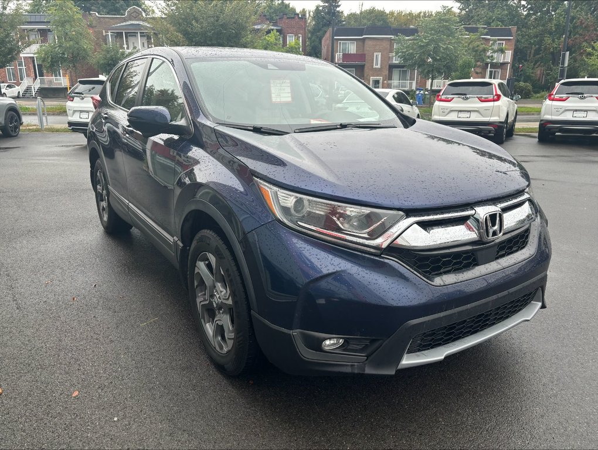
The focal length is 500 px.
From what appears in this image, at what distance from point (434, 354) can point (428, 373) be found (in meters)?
0.64

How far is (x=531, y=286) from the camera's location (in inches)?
102

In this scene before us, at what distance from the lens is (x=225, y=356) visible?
276cm

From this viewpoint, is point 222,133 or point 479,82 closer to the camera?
point 222,133

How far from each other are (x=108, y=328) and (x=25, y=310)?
29.4 inches

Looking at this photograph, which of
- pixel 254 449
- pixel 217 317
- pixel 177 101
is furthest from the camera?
pixel 177 101

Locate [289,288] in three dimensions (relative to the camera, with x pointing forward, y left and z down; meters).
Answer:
(2.21, 0.04, 0.28)

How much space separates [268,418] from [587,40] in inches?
2602

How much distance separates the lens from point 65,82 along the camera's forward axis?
174 feet

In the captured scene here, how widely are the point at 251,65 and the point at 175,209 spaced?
4.19ft

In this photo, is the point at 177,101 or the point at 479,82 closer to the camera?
the point at 177,101

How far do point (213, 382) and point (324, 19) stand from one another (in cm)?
8283

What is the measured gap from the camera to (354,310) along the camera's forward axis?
215 centimetres

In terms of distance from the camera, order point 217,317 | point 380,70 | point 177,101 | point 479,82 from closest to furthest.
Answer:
1. point 217,317
2. point 177,101
3. point 479,82
4. point 380,70

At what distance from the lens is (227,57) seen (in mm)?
3719

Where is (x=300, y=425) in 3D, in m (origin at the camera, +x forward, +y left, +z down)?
(2.45, -0.01, 0.98)

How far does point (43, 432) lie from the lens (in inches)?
93.0

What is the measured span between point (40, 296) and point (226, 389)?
2014mm

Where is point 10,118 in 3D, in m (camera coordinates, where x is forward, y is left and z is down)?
(14.48, 8.31, -3.09)

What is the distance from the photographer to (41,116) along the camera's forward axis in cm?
1664

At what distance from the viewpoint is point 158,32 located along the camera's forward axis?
77.3ft

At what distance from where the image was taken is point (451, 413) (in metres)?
2.53

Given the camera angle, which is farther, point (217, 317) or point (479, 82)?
point (479, 82)
